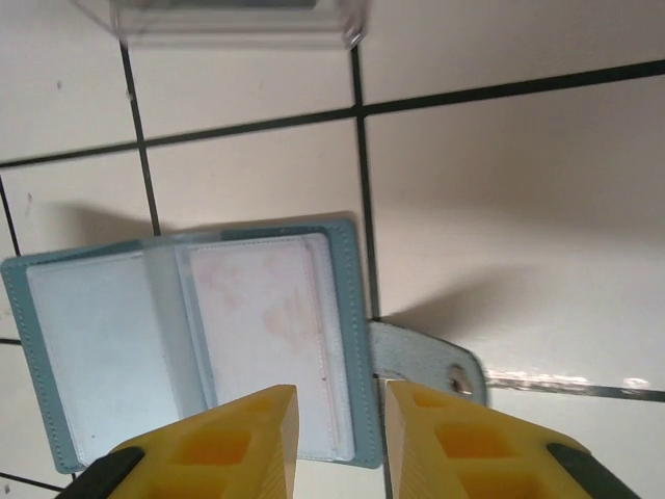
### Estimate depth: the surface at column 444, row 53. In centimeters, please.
Estimated at 13.0 cm.

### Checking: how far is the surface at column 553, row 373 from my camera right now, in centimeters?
About 14.1 cm from the camera.

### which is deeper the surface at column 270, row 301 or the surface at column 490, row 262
I'd go with the surface at column 270, row 301.

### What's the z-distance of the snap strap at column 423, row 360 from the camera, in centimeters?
About 15.0 cm from the camera.

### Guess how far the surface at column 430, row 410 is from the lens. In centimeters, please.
Maybe 7.5 cm.

